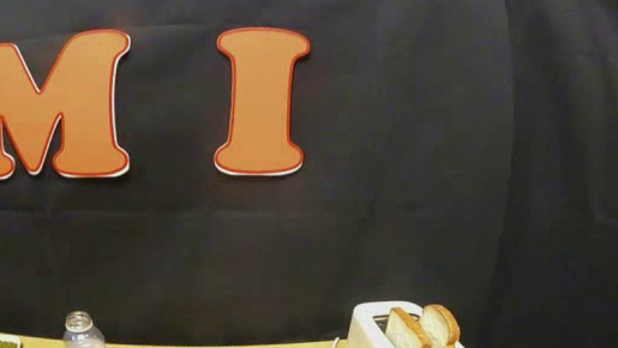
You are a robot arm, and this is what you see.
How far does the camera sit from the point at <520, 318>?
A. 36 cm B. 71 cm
B
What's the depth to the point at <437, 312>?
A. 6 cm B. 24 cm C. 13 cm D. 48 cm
D
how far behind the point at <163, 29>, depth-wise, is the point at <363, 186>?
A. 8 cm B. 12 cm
B
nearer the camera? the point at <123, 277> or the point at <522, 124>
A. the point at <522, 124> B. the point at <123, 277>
B
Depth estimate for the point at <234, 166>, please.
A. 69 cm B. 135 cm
A
